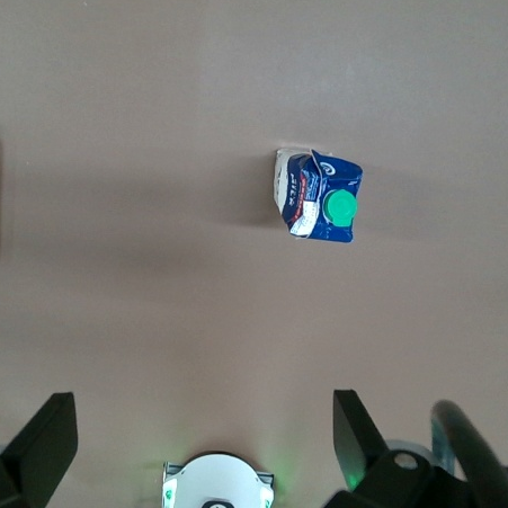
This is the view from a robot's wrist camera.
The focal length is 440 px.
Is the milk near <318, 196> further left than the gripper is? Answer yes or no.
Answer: no
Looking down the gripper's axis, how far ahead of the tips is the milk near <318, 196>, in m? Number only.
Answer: 0.261
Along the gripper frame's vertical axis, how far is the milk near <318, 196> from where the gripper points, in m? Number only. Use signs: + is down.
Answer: -0.071
